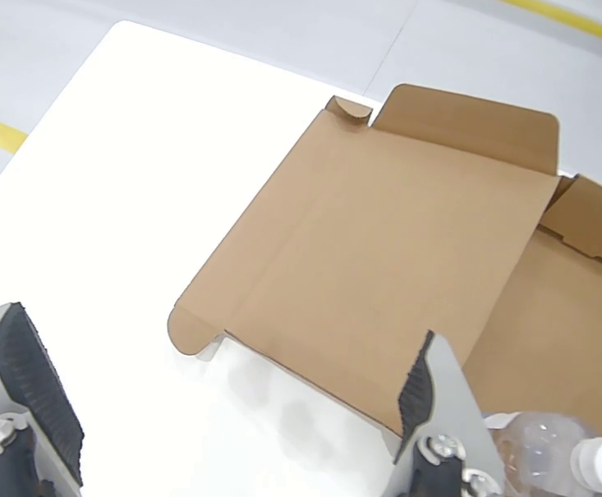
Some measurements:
From the lens, the spot at pixel <353, 55> is about 1.75 metres away.
Checking the spot at pixel <321, 243> against the spot at pixel <403, 19>, the farther from the camera turns out to be the spot at pixel <403, 19>.
Of the two, the spot at pixel <111, 444> and the spot at pixel <494, 17>, the farther is the spot at pixel <494, 17>.
The distance between the lens and the spot at pixel <563, 269> is 0.46 metres.
distance from the spot at pixel <353, 55> to the spot at pixel <111, 444> is roughly 1.74 metres
In camera coordinates, the spot at pixel <393, 70> has a depth of 1.72 metres.
